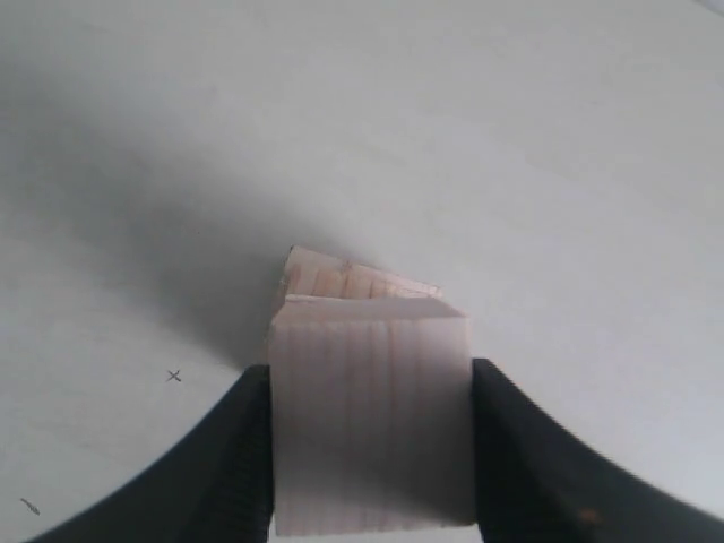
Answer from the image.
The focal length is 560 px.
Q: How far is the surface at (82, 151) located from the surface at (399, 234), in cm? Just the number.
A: 20.0
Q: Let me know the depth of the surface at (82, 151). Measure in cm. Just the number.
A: 33.9
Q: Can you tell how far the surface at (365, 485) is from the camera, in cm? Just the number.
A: 9.8
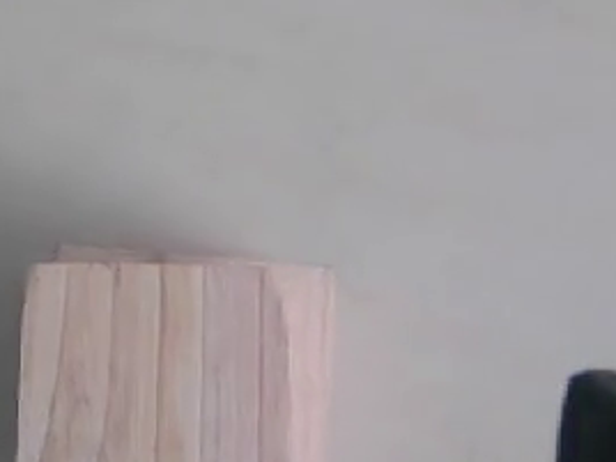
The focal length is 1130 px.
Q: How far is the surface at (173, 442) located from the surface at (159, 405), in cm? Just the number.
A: 0.8
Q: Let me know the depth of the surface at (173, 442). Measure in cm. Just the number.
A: 24.5
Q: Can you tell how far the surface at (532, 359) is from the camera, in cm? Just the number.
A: 39.1
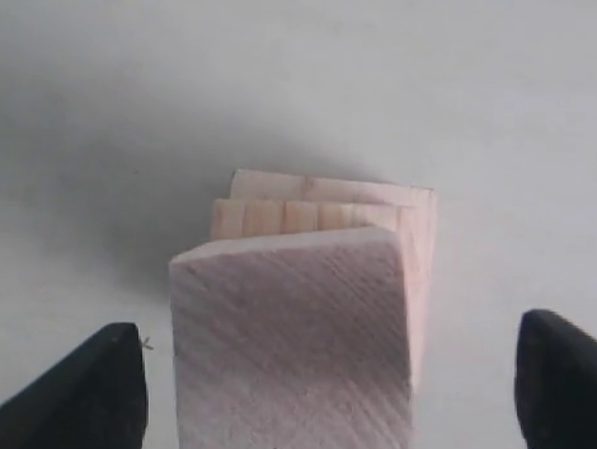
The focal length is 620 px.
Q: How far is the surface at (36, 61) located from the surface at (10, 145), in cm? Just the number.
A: 4.4
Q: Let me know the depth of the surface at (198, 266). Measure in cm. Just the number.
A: 12.6
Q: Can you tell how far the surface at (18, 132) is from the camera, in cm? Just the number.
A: 32.1
